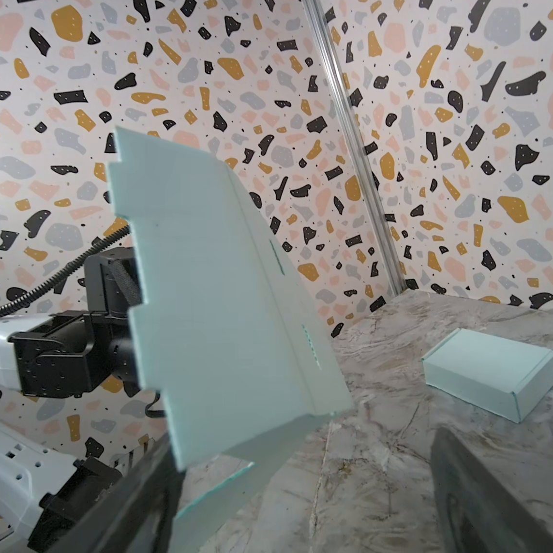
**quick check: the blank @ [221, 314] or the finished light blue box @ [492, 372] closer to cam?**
blank

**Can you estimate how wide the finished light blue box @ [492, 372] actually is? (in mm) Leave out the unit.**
110

